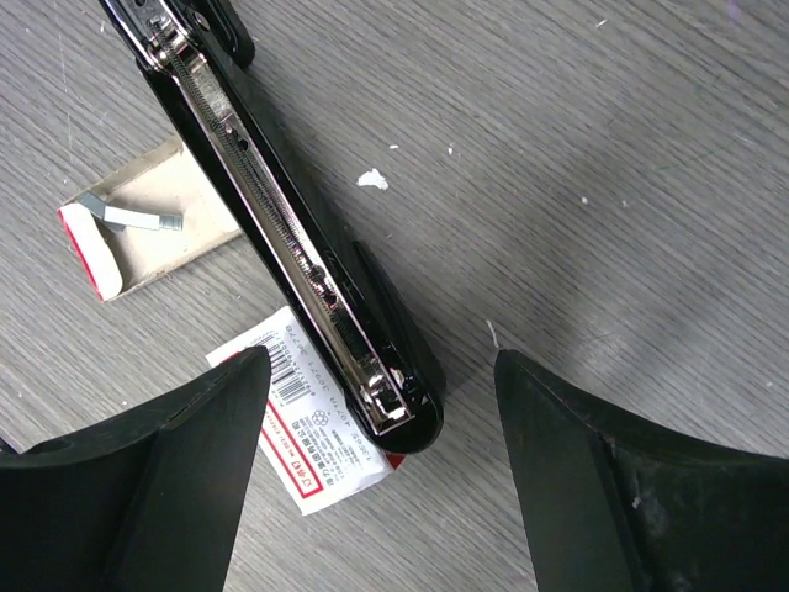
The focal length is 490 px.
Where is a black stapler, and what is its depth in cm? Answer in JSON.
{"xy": [192, 48], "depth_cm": 14.2}
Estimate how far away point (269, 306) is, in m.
0.178
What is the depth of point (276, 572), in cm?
19.4
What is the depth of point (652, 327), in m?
0.151
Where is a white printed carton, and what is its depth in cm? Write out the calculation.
Position in the image: (324, 461)
Edge pixels: (254, 328), (355, 492)
Apparent size = sqrt((355 - 254)**2 + (492 - 328)**2) = 193 px
Actual size ~ 6.7 cm
Depth = focal length * actual size / apparent size = 490 * 6.7 / 193 = 17.0 cm
